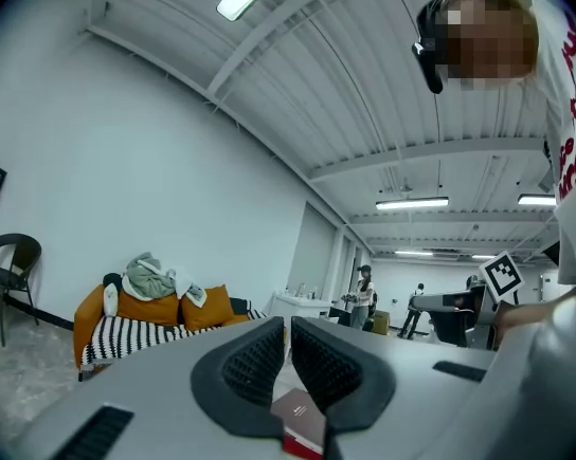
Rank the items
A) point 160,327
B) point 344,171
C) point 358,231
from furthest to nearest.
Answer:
point 358,231 > point 344,171 > point 160,327

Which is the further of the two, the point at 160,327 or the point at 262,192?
the point at 262,192

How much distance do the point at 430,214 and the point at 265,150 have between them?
356.6 cm

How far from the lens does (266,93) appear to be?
1583 mm

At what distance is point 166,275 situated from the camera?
115.8cm

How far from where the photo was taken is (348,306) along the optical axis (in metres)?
4.534

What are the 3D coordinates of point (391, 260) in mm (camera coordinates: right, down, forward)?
(3462, 996, 4764)

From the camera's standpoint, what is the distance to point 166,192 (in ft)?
4.451

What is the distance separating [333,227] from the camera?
13.603ft

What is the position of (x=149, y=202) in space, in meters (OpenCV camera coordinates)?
(-1.301, -0.278, 1.236)

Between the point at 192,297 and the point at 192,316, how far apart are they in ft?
0.583

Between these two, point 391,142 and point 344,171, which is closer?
point 391,142

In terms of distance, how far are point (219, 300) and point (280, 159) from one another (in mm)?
2239

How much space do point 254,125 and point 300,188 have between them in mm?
1341

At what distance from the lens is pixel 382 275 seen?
16.202ft

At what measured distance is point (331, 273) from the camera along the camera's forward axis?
382.8cm

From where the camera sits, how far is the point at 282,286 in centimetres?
248.0
